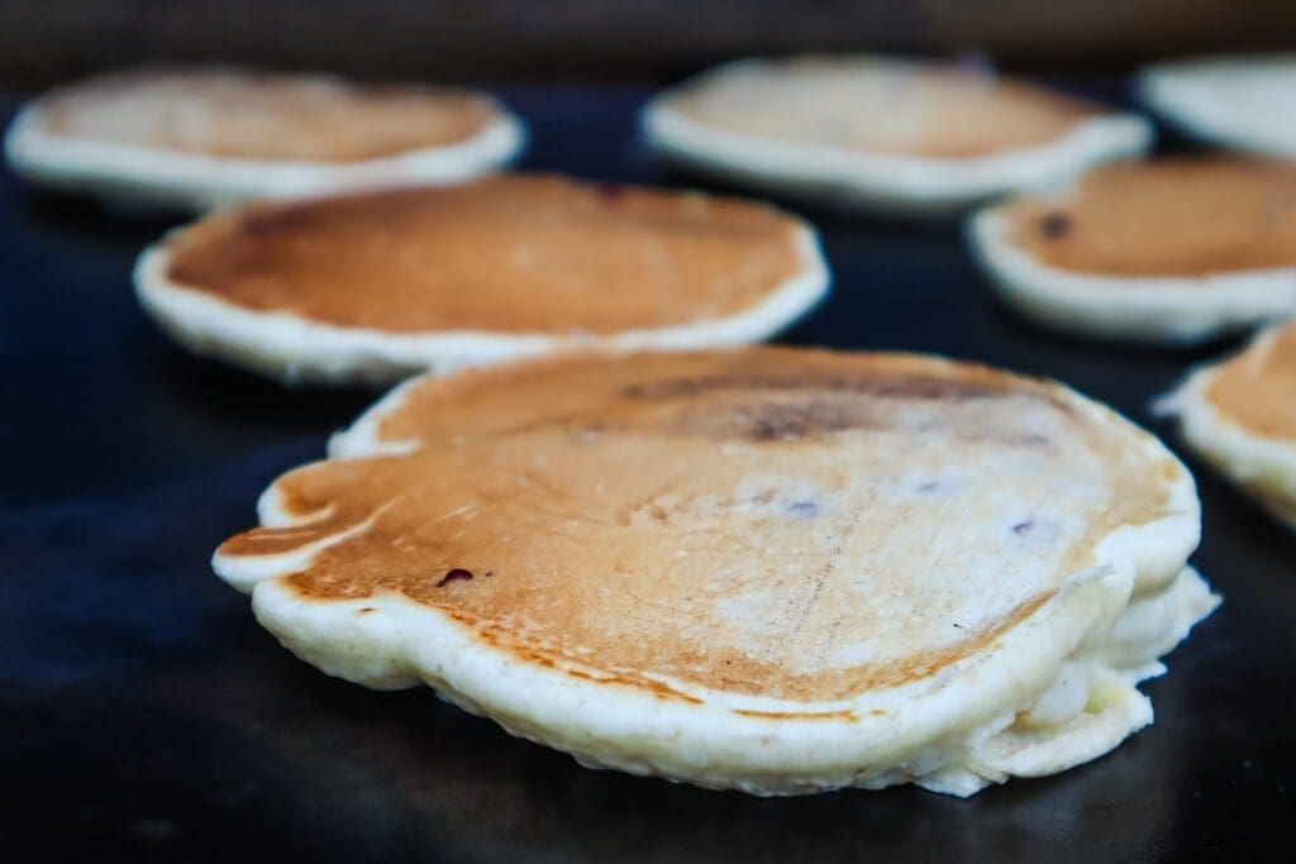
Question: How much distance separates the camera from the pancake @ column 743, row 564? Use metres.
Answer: Maybe 0.264 metres.

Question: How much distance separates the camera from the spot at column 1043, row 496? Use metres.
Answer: Maybe 0.275 metres.

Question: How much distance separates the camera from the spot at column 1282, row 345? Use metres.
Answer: Maybe 0.334 metres.

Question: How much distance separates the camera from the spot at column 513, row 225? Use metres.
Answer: Maybe 0.376 metres.

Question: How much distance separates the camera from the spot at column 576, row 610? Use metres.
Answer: Maybe 0.257 metres.

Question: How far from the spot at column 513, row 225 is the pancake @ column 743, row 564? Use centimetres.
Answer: Around 12.8 centimetres.

